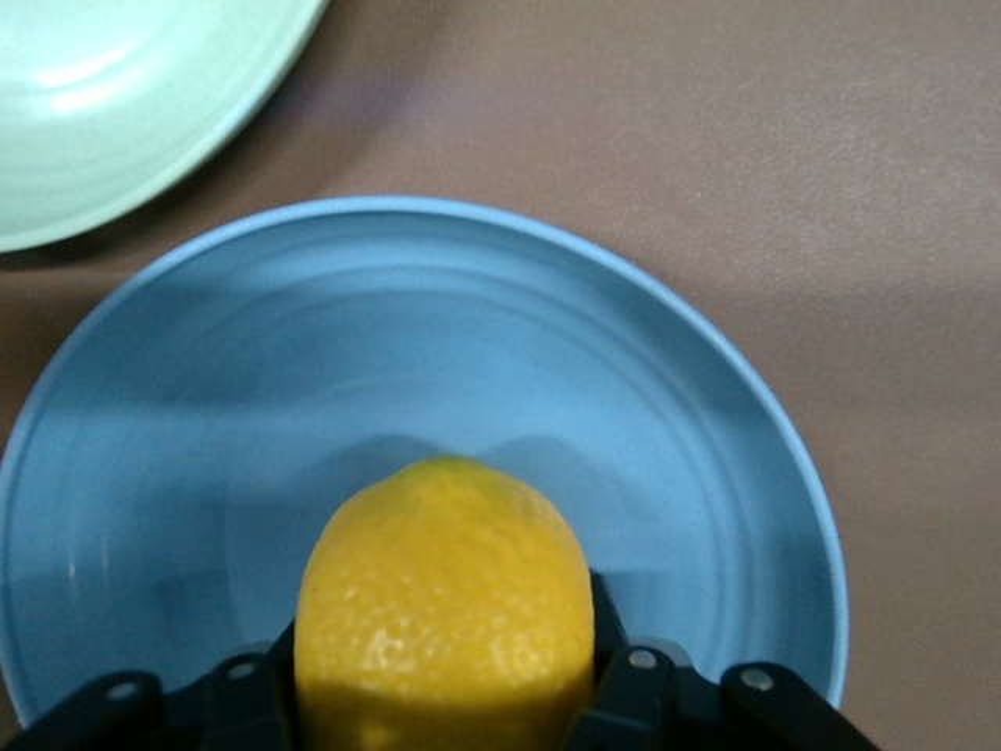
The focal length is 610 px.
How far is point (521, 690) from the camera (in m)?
0.10
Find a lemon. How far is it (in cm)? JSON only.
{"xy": [446, 614], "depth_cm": 10.2}
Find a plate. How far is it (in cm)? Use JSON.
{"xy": [310, 348], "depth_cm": 14.7}
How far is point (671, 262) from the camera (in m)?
0.14
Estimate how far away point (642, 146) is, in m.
0.14
